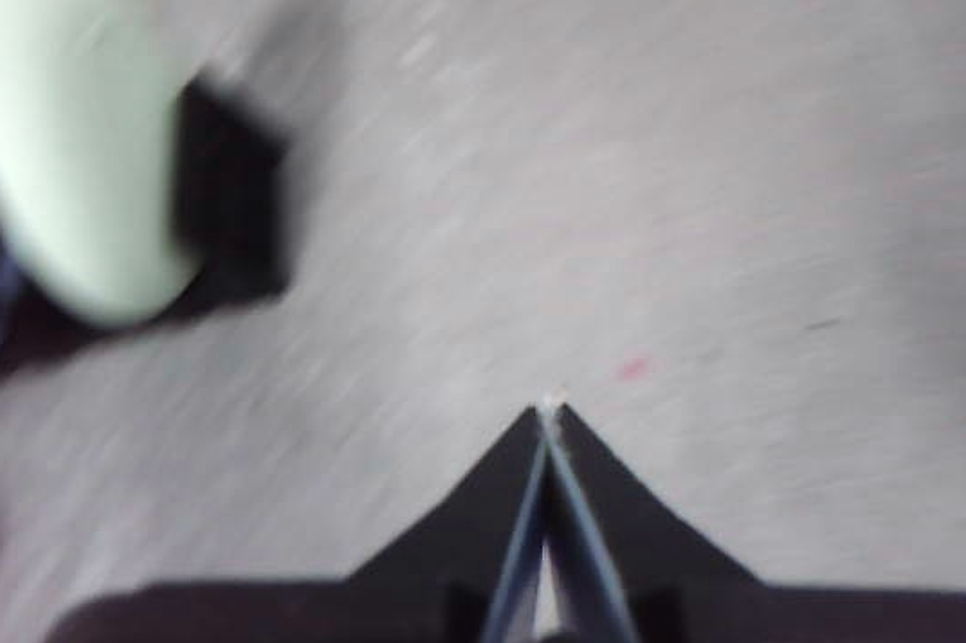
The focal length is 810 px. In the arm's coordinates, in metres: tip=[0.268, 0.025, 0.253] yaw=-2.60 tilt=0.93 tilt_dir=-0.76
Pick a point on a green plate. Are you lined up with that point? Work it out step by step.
Green plate: at (74, 146)
Spot straight below the gripper: (739, 611)
Gap right in the picture ≈ -0.249 m
Gap up in the picture ≈ 0.176 m
Picture right, in the arm's axes = (cos(yaw), sin(yaw)) = (cos(-2.60), sin(-2.60)) = (-0.857, -0.516)
Picture up, in the arm's axes = (-sin(yaw), cos(yaw)) = (0.516, -0.857)
Move = gap right × picture right + gap up × picture up = -0.249 × (-0.857, -0.516) + 0.176 × (0.516, -0.857) = (0.304, -0.022) m
New position = tip + move = (0.268, 0.025) + (0.304, -0.022) = (0.572, 0.003) m
Length of the move = √(0.304² + (-0.022)²) = 0.305 m
Lined up (within 0.02 m)? 0.305 ≥ 0.02, so no
